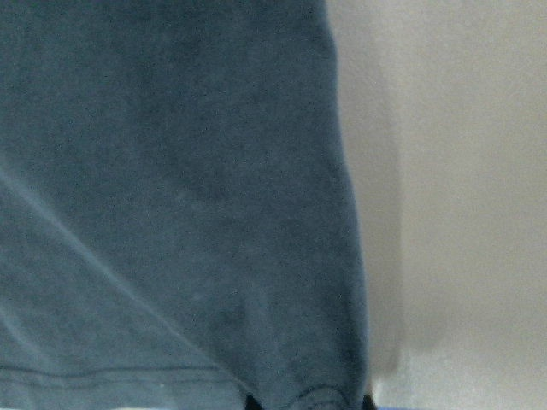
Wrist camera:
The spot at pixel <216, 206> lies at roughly 132 millimeters from the camera.
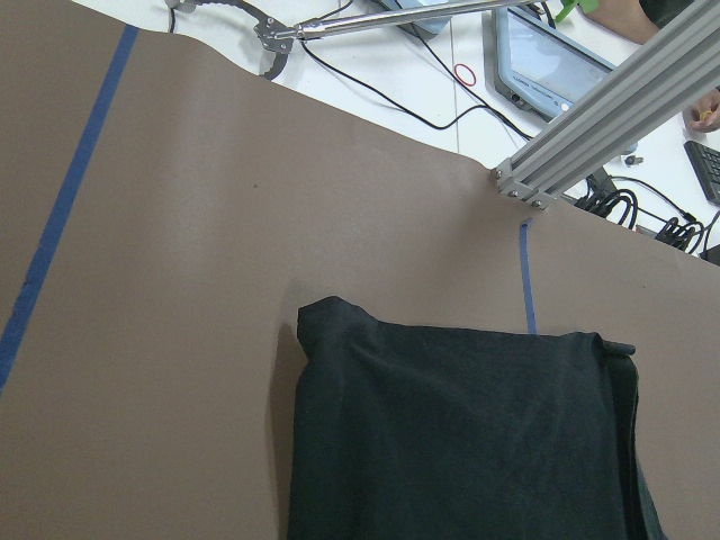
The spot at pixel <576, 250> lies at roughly 576 millimeters from the camera.
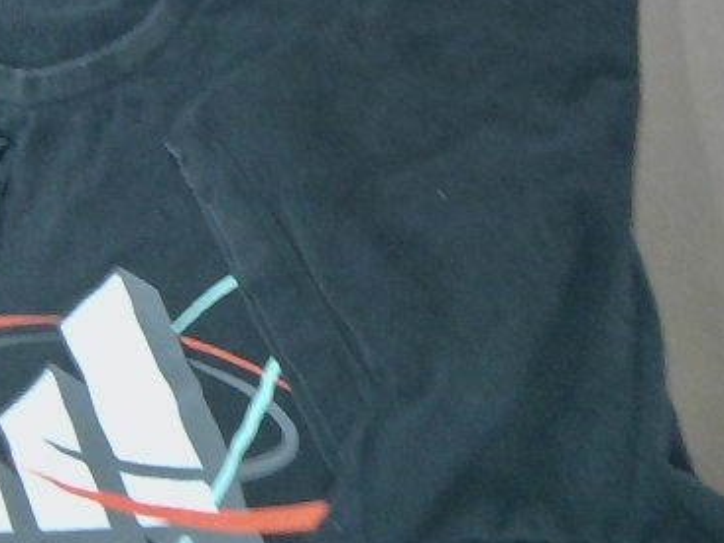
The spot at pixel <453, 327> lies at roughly 290 millimeters from the camera.
